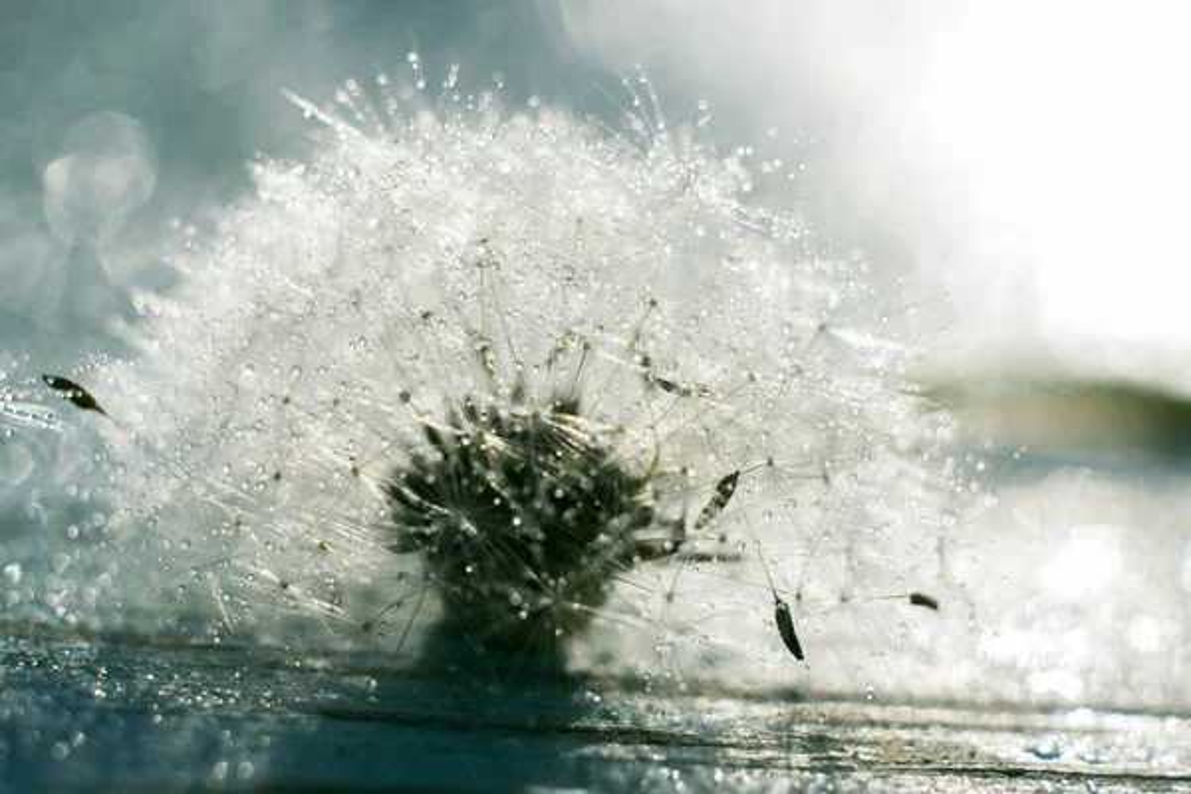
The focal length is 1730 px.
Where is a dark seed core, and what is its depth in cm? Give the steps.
Location: (521, 517)
Edges: (390, 473), (671, 552)
Size in pixels = √((671 - 390)² + (552 - 473)²) = 292 px
True size ≈ 1.4 cm
Distance = focal length · true size / size in pixels = 1730 · 1.4 / 292 = 8.3 cm
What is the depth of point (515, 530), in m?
0.082
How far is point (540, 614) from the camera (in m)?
0.082
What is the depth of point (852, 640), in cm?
8.8
